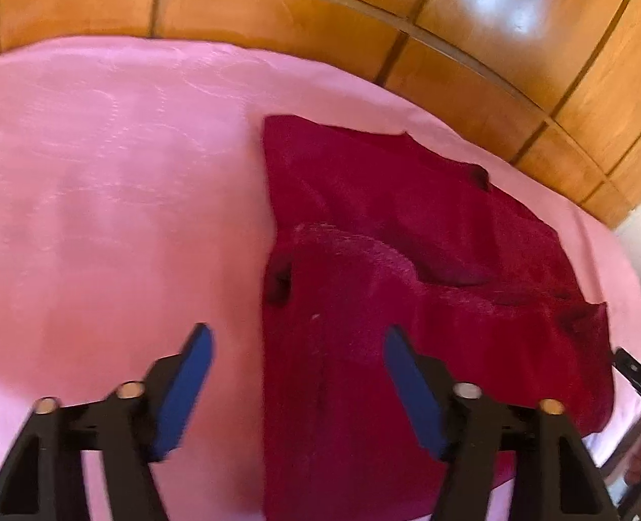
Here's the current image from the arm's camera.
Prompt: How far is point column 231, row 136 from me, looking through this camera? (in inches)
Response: 9.7 inches

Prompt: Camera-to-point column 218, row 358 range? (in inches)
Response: 5.8 inches

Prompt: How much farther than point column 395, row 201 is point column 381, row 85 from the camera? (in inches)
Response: 8.5 inches

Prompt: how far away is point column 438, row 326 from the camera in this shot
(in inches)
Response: 6.9 inches

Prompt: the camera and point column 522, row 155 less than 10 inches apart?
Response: No

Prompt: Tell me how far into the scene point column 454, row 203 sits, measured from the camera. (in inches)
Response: 10.0 inches

